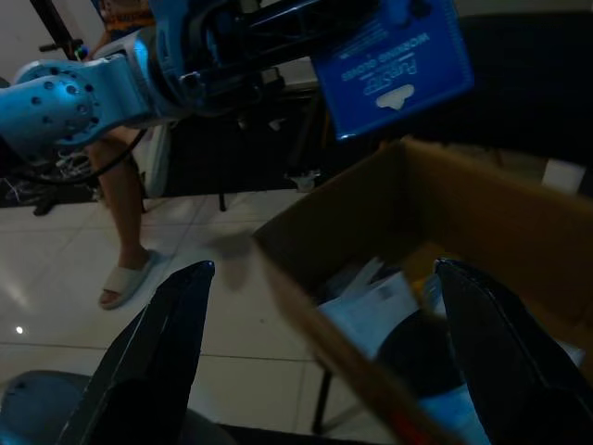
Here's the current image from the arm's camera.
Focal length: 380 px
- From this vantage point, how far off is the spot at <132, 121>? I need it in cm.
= 22.7
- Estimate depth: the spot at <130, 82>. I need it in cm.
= 21.4
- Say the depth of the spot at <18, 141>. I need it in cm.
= 21.4
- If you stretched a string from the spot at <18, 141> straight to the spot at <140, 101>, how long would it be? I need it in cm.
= 7.3
